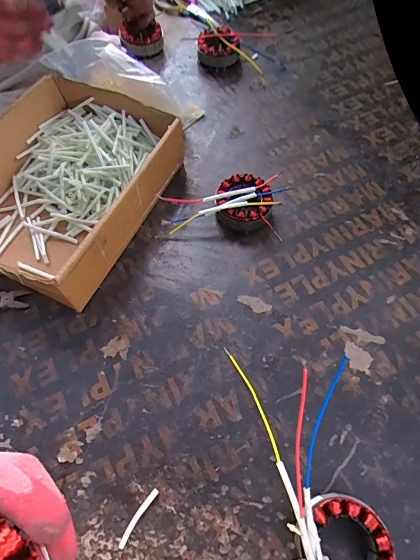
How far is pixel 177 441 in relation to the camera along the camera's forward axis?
1.308ft

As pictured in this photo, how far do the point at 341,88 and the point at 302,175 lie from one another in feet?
0.79

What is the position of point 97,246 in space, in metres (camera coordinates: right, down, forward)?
(-0.140, -0.042, 0.428)

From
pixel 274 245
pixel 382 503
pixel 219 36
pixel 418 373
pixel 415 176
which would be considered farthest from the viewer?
pixel 219 36

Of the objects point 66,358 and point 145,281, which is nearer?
point 66,358

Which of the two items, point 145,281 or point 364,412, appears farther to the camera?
point 145,281

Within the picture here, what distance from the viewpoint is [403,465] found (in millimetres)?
385

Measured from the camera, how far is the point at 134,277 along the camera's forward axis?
0.49m

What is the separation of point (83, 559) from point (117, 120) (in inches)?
22.78

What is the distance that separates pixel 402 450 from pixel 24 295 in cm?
51.2

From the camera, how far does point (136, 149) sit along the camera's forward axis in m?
0.56

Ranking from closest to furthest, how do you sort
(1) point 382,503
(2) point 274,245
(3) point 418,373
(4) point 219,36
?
(1) point 382,503 → (3) point 418,373 → (2) point 274,245 → (4) point 219,36

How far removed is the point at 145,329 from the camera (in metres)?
0.46

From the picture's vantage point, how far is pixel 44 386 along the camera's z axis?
16.84 inches

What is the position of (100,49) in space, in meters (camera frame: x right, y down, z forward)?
(-0.166, -0.349, 0.520)

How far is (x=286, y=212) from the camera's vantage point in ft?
1.79

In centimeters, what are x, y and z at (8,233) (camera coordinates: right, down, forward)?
(-30.1, -6.9, 51.1)

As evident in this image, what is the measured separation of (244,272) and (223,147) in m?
0.24

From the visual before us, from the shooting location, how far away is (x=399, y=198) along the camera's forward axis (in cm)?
55.2

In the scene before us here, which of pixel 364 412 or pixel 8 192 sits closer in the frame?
pixel 364 412

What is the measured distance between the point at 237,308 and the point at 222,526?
0.25 metres

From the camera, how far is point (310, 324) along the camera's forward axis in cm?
45.9

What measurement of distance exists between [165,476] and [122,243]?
11.94 inches
